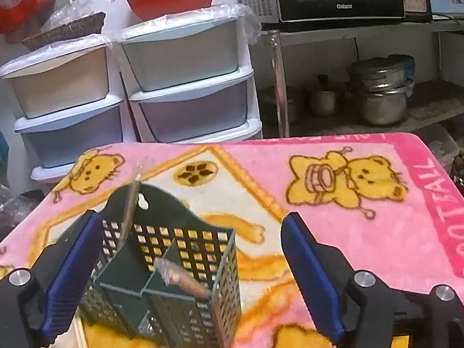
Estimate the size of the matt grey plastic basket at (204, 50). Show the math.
Actual size ≈ 29.0 cm
Edge pixels: (131, 66), (238, 42)
Size in pixels = √((238 − 131)² + (66 − 42)²) = 110 px
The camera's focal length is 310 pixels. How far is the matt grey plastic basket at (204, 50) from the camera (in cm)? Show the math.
Depth = focal length × actual size ÷ size in pixels = 310 × 29.0 ÷ 110 = 81.7 cm
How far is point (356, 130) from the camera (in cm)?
91.6
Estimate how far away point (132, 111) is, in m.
0.863
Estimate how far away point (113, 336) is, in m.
0.285
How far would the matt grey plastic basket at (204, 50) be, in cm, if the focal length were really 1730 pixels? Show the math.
Depth = focal length × actual size ÷ size in pixels = 1730 × 29.0 ÷ 110 = 456.1 cm
